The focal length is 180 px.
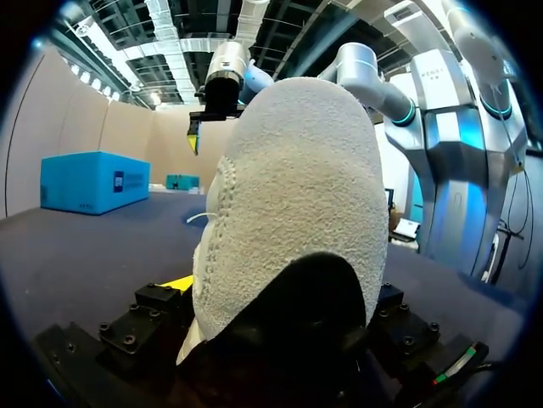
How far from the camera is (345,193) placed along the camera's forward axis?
51 millimetres

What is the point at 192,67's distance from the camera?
3543 millimetres

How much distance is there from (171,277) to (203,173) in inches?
91.90

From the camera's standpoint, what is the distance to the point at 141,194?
0.521 meters

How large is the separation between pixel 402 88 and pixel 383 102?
211 millimetres

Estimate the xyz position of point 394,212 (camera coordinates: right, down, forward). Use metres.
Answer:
(1.790, 0.058, 2.151)

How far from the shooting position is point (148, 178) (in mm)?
583

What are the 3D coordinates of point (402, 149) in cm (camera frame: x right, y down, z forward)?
(46.9, -20.8, 48.4)

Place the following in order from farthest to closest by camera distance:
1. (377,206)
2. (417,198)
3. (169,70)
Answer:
(169,70), (417,198), (377,206)

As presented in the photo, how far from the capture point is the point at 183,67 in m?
3.186

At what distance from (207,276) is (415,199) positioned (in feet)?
8.671

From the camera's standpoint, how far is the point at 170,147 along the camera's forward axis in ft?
7.145

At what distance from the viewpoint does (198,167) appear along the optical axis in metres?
2.251

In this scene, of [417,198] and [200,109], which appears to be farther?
[200,109]

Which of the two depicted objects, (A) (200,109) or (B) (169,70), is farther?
(B) (169,70)

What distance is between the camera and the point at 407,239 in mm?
1514

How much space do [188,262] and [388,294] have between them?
18.6cm

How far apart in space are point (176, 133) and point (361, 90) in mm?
2506

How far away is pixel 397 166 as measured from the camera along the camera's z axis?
2.250 metres

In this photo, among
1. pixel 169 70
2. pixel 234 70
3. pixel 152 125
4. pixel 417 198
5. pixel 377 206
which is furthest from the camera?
pixel 169 70

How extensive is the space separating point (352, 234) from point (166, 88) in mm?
6434

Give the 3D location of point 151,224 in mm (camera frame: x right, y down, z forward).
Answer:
(-221, 31, 280)
